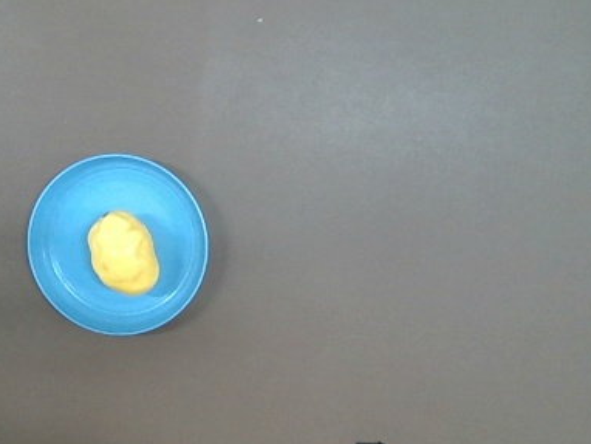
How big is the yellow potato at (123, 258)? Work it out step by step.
True size: about 9.0 cm
Endpoints: (111, 212), (133, 294)
Size in the image = sqrt((133 - 111)^2 + (294 - 212)^2) = 85 px
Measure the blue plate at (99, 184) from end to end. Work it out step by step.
True size: about 19.8 cm
Endpoints: (28, 245), (208, 245)
Size in the image = 208 - 28 = 180 px
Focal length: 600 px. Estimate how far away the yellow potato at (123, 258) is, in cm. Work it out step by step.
Depth = focal length * true size / size in the image = 600 * 9.0 / 85 = 63.5 cm
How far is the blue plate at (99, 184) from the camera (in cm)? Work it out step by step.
Depth = focal length * true size / size in the image = 600 * 19.8 / 180 = 66.0 cm
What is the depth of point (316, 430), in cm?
68.5
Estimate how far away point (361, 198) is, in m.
0.649
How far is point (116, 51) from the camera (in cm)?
64.6
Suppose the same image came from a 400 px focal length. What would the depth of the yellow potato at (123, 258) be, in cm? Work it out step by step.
Depth = focal length * true size / size in the image = 400 * 9.0 / 85 = 42.4 cm
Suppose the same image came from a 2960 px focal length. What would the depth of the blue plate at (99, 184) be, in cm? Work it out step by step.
Depth = focal length * true size / size in the image = 2960 * 19.8 / 180 = 325.6 cm
